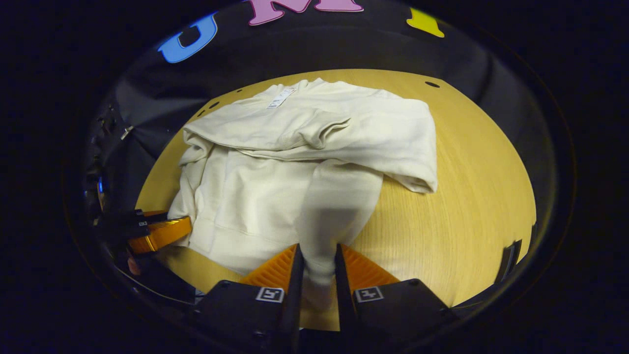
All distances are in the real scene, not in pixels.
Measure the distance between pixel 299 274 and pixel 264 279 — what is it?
2.7cm

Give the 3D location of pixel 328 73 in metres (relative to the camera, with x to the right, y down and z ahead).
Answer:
(0.051, -0.466, 0.467)

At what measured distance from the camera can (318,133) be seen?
0.182 metres

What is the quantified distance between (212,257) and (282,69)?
71.8 cm

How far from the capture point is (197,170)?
0.243 m

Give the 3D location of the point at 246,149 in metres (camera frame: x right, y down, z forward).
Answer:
(-0.108, -0.057, 0.227)

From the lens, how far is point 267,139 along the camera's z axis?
0.226 metres

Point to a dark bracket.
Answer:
(508, 255)

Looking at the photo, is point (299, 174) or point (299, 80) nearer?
point (299, 174)

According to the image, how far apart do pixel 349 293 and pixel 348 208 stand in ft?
0.313

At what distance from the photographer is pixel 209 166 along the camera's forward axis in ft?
0.814

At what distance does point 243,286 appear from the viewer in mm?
64

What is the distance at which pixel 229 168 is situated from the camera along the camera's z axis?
0.211m

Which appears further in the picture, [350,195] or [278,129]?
[278,129]

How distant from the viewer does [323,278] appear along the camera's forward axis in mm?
119

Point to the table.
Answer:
(466, 196)

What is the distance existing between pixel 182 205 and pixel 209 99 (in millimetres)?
768

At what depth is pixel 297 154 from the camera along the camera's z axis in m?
0.199

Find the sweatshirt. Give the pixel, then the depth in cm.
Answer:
(274, 182), 19.5 cm

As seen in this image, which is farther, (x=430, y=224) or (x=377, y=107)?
(x=377, y=107)
